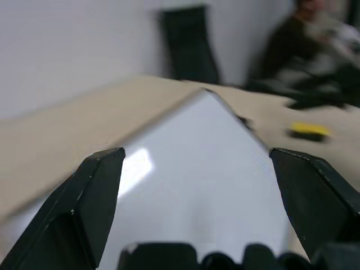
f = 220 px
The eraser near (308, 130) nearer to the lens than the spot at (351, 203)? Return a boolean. false
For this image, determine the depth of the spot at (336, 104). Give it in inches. The spot at (336, 104) sits about 11.1 in away.
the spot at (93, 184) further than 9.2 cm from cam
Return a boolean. false
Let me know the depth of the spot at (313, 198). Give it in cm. Looks like 7.2 cm.
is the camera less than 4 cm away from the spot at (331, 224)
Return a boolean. false
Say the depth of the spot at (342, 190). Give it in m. Somewhere near 0.064 m.
